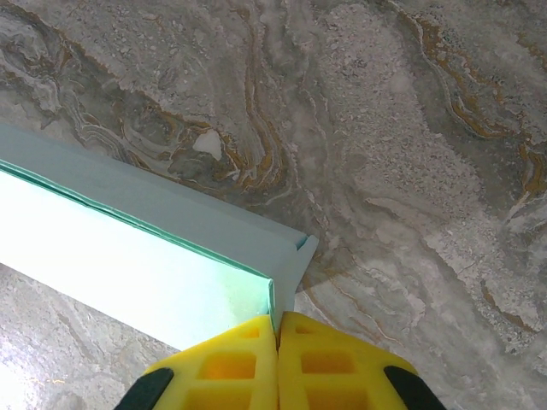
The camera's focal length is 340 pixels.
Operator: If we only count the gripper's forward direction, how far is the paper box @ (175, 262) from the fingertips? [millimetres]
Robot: 8 mm
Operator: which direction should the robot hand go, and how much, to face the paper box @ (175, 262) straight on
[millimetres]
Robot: 29 mm to the left; 18 mm up
